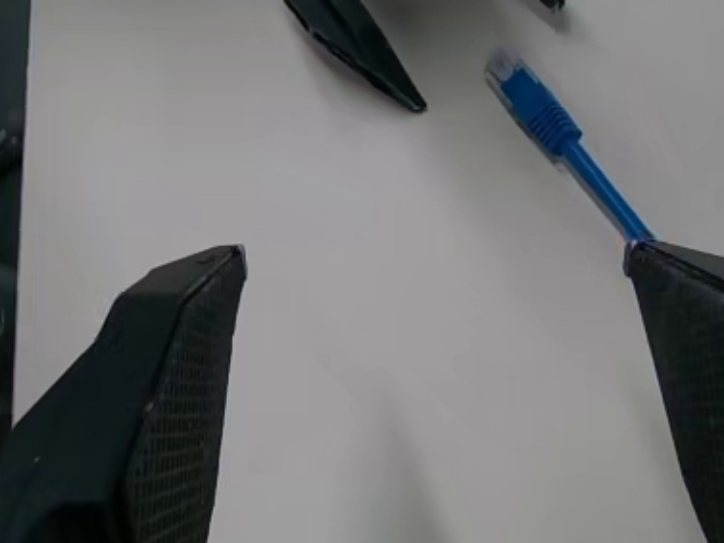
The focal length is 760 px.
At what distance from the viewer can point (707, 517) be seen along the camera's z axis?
3.22 inches

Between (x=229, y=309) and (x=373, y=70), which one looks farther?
(x=373, y=70)

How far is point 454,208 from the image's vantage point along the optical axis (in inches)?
8.26

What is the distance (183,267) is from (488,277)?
121 mm

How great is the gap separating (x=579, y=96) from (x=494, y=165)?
0.036 meters

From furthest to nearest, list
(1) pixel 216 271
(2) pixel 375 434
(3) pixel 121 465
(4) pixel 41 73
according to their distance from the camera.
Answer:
1. (4) pixel 41 73
2. (2) pixel 375 434
3. (1) pixel 216 271
4. (3) pixel 121 465

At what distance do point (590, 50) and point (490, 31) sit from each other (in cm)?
3.2

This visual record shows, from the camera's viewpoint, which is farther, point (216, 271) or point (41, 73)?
point (41, 73)

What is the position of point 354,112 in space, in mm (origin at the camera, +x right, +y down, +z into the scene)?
(-2, -50, 230)

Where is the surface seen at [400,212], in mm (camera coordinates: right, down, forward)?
(11, -17, 212)

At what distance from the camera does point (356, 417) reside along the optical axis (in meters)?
0.185

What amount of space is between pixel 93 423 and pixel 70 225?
0.179 m

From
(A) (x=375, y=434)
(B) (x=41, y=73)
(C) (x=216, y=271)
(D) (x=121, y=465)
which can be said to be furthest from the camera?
(B) (x=41, y=73)

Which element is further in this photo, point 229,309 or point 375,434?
point 375,434

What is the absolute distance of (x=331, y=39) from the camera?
0.218m

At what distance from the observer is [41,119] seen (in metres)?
0.250

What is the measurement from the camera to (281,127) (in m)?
0.232

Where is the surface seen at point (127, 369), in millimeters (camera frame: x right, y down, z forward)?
(-21, 9, 68)

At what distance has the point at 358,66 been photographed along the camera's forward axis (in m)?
0.223

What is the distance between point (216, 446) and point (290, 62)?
181mm

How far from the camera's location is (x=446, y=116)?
0.738ft

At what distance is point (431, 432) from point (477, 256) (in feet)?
0.161

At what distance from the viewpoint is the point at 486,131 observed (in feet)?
0.722
